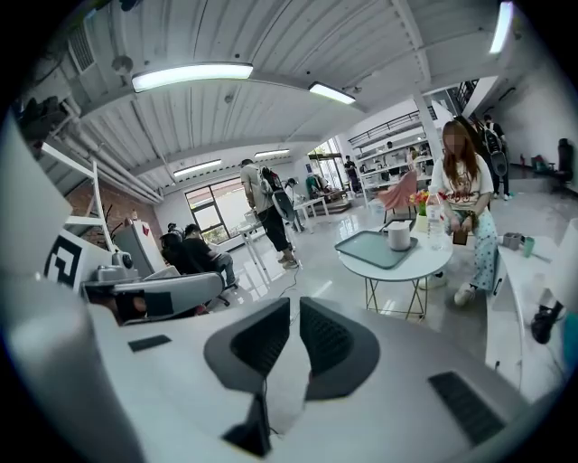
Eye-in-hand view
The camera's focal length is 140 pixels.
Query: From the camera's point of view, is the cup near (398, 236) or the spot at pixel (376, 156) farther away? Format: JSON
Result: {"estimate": "spot at pixel (376, 156)"}
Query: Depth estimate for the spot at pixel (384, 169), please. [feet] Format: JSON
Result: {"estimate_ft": 9.5}
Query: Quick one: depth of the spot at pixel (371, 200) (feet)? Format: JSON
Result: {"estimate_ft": 11.9}
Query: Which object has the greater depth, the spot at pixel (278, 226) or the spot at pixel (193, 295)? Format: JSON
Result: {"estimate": "spot at pixel (278, 226)"}
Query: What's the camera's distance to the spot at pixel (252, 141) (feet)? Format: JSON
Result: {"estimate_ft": 10.0}
